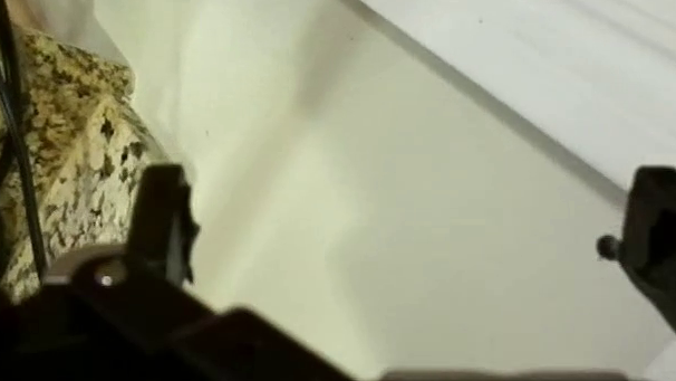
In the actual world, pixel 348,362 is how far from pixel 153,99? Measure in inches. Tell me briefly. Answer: Straight-line distance, pixel 348,362 to pixel 153,99: 9.0in.
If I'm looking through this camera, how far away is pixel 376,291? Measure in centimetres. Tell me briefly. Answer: Pixel 376,291 appears at a camera distance of 34.9cm.
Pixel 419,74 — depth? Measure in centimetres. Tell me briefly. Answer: Pixel 419,74 lies at roughly 36.0cm from the camera.
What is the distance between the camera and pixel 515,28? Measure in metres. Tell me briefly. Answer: Pixel 515,28 appears at a camera distance of 0.320m.
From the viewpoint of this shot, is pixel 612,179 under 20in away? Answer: yes
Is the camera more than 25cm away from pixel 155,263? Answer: no
